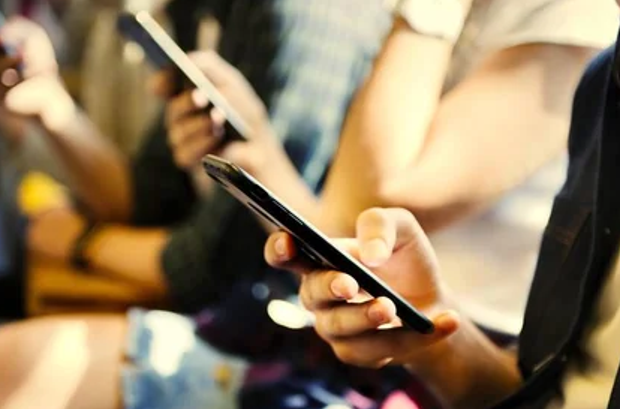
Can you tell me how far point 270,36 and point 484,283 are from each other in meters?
0.43

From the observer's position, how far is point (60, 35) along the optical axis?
7.72 feet

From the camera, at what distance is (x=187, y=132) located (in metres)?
1.14

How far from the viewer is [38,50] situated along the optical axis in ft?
5.21

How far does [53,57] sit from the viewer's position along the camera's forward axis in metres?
1.62

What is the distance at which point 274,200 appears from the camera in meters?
0.67

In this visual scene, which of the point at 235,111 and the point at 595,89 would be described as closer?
the point at 595,89

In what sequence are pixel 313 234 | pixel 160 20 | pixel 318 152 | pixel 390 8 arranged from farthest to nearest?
pixel 160 20
pixel 318 152
pixel 390 8
pixel 313 234

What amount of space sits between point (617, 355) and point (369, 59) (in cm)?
49

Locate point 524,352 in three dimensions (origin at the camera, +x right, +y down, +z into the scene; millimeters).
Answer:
(174, 120, 903)

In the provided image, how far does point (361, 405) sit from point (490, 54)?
0.35m

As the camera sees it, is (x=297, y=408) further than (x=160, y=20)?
No

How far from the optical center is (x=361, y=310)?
0.75 metres

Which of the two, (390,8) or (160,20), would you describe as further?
(160,20)

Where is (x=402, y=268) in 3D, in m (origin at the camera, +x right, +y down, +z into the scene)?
(0.07, 0.05, 0.82)

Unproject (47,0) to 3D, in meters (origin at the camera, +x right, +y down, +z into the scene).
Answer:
(-0.60, -0.47, 2.55)

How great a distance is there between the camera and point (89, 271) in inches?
58.7

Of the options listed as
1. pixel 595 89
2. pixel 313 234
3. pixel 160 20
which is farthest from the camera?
pixel 160 20

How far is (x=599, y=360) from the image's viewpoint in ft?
2.72

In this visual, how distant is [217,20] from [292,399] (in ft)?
1.76

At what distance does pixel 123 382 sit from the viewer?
3.62 ft

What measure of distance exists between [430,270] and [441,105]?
16 cm

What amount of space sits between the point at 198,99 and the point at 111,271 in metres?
0.44
